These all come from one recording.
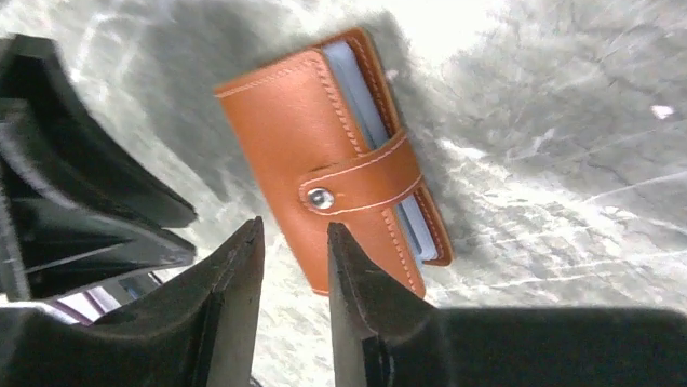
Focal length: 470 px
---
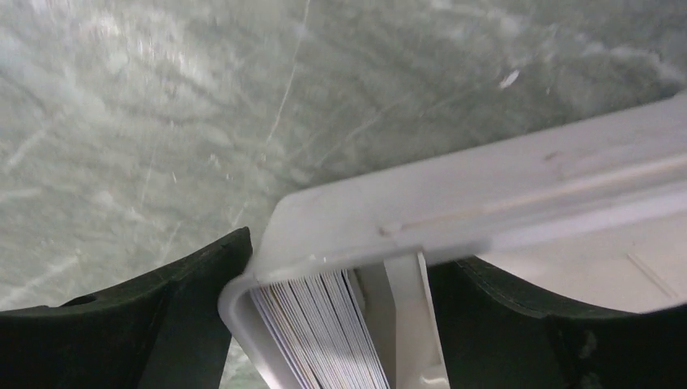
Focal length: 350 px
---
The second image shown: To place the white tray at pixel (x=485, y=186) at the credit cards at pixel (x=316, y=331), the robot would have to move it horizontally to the left in the image.
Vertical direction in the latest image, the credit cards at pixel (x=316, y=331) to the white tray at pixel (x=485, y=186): up.
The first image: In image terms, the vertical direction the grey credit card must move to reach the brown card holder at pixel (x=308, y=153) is down.
